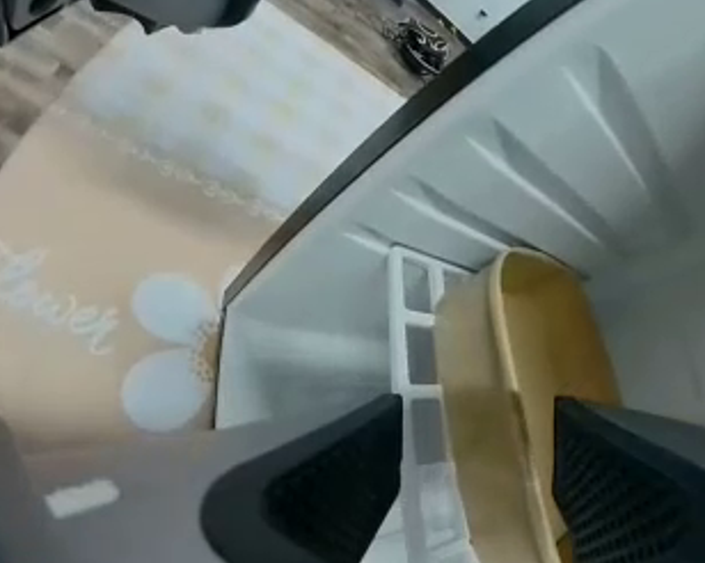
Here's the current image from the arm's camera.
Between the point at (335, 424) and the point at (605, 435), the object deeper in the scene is the point at (335, 424).
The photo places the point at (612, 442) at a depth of 58 millimetres.
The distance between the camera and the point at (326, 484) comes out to 76 millimetres.
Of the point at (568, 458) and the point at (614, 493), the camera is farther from the point at (568, 458).
